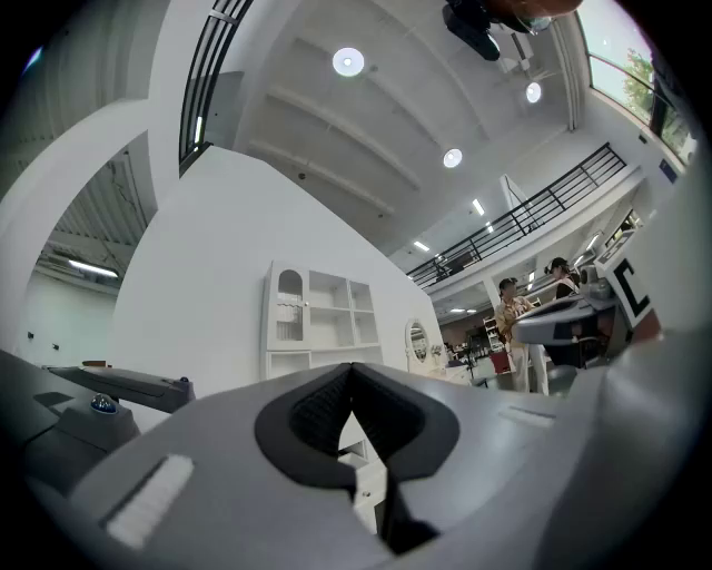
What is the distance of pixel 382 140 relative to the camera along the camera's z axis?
13.083 ft

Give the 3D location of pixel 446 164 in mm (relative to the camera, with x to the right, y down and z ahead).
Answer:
(2529, -3214, 3640)

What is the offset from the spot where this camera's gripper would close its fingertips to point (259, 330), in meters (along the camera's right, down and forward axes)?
(-0.713, 0.304, 1.042)

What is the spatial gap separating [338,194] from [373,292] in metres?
4.477

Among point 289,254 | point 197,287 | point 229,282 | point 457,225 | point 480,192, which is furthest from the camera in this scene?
point 457,225

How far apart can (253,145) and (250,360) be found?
17.882 ft

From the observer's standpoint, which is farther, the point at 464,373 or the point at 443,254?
the point at 443,254

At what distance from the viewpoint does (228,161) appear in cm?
156.5

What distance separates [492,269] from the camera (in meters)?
3.850

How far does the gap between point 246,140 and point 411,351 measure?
19.060 feet

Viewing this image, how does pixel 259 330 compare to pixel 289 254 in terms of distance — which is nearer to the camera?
pixel 259 330

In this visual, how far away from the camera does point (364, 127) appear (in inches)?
144.03

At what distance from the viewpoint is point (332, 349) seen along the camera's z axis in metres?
1.195

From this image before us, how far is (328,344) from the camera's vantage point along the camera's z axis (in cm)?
145.6

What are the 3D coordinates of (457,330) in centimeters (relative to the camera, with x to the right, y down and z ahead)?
(484.7, 218.9, 690.1)

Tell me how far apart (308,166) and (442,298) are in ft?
19.338

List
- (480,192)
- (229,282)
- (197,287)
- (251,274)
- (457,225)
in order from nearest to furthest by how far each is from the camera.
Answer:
(197,287)
(229,282)
(251,274)
(480,192)
(457,225)

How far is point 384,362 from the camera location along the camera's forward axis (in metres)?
1.434

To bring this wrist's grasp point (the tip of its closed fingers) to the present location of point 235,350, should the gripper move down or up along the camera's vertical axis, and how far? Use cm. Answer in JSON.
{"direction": "down", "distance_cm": 41.5}

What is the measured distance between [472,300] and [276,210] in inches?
286.89

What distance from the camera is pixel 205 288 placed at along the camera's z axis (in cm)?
100.4

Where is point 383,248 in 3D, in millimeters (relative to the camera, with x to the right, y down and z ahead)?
(1282, -1453, 6994)

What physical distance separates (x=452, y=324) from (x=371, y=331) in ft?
23.770

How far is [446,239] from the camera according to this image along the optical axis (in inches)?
256.86

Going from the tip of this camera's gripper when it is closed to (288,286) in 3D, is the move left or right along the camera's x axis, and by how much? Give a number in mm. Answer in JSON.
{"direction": "left", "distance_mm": 476}

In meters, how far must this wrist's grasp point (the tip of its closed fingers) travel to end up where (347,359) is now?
1.552

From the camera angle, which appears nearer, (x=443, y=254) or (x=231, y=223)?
(x=231, y=223)
